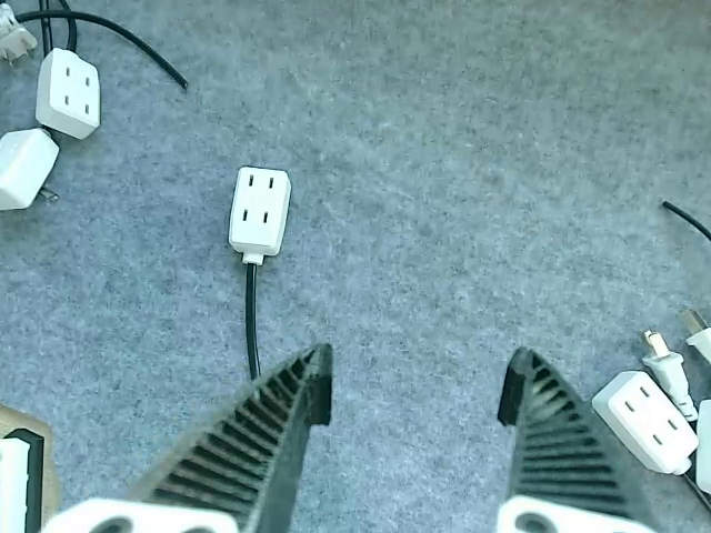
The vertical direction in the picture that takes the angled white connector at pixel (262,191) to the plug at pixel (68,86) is up.
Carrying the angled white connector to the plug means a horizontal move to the left in the frame.
